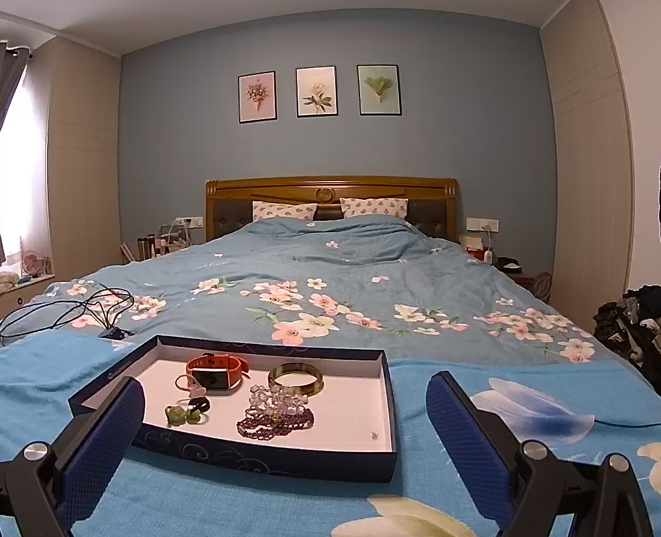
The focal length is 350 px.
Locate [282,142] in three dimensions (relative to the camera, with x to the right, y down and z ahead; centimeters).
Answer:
(-33.1, -91.9, 241.4)

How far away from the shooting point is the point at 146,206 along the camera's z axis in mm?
2643

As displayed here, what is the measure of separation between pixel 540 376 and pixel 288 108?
8.008 ft

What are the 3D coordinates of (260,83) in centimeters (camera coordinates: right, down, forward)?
(-48.4, -141.2, 234.2)

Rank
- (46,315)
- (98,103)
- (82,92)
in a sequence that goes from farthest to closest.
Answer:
1. (98,103)
2. (82,92)
3. (46,315)

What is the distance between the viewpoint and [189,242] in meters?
2.606

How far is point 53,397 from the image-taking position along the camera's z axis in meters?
0.278

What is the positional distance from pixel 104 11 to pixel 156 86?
0.907m

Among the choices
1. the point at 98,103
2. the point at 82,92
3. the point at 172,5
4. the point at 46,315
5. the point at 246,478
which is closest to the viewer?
the point at 246,478

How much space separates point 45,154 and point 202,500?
2.681 m

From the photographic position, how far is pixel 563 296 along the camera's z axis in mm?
2143

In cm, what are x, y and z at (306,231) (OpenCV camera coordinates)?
(-14.3, -22.3, 208.4)

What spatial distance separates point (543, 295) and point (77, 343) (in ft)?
9.113

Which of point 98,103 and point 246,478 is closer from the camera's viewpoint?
point 246,478

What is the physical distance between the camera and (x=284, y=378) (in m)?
0.389

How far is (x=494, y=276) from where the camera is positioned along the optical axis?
4.152 feet

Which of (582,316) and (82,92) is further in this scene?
(82,92)

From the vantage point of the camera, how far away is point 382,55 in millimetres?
2196

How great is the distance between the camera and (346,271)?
52.26 inches

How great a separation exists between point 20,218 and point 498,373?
3.040 m

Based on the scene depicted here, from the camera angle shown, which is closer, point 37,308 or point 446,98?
point 37,308

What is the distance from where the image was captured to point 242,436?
0.909 feet

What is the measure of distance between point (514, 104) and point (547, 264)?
47.91 inches
